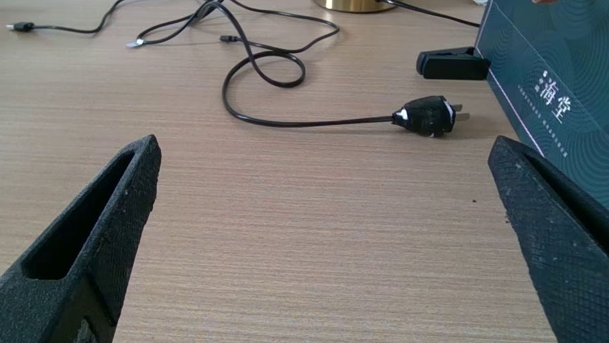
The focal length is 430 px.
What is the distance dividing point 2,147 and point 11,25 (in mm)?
242

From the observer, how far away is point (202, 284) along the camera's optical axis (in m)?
0.218

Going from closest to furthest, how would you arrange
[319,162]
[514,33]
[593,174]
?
[593,174]
[319,162]
[514,33]

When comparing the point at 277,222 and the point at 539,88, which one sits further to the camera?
the point at 539,88

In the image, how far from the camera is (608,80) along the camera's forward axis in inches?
8.90

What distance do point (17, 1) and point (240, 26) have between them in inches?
12.62

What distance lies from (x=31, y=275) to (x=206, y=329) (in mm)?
138

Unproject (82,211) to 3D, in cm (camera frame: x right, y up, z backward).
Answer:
(-4.6, -0.8, -8.7)

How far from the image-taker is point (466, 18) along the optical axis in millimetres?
496

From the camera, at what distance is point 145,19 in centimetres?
49.0

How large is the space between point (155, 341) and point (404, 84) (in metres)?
0.285

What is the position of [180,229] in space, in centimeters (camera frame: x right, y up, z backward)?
(-7.2, -3.3, -24.6)

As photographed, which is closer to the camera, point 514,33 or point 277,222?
point 277,222

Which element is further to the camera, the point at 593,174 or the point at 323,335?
the point at 593,174

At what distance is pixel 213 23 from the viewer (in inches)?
19.07

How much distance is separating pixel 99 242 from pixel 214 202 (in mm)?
186

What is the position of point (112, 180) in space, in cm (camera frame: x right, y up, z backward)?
(-4.4, -0.2, -9.7)

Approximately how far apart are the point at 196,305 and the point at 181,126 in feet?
0.519

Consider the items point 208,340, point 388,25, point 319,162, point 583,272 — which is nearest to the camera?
point 583,272

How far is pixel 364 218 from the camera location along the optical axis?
0.842 feet

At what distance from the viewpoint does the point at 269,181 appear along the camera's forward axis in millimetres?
280

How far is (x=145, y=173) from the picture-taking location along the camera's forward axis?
0.343ft

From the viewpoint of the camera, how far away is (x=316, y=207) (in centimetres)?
26.3
